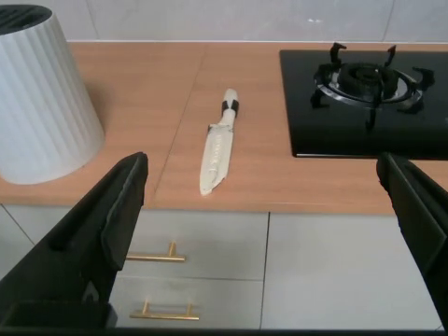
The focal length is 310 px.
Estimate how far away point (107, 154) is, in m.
0.488
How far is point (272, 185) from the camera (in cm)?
44.1
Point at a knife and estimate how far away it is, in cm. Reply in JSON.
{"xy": [217, 155], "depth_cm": 46.5}
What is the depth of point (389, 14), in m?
0.786
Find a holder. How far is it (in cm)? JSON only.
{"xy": [20, 93], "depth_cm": 34.9}
